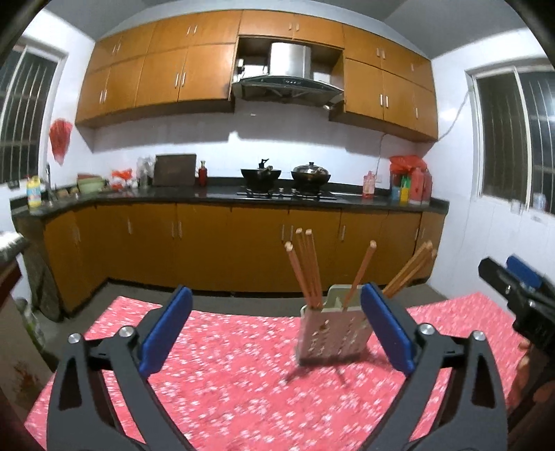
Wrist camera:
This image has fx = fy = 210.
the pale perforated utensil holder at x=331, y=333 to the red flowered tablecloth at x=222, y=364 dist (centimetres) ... 20.0
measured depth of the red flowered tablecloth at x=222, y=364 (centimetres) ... 31.5
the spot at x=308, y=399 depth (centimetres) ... 25.3
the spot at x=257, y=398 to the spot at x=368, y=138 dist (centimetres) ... 222.0
